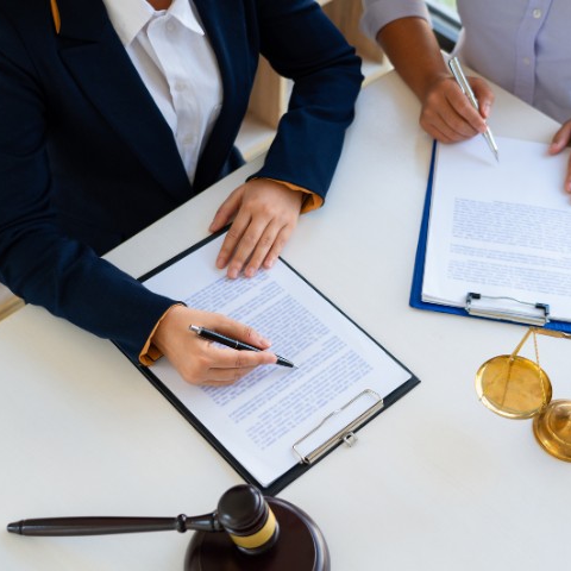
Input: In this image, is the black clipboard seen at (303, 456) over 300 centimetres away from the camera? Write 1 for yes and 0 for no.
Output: 0
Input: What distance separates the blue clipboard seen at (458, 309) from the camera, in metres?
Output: 1.554 metres
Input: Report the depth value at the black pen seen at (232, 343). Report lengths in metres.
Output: 1.452 metres
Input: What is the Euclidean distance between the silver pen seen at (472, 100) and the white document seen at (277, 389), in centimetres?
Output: 53.9 centimetres
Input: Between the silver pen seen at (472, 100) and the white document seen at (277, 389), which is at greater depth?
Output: the silver pen
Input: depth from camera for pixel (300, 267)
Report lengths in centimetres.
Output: 158.9 centimetres
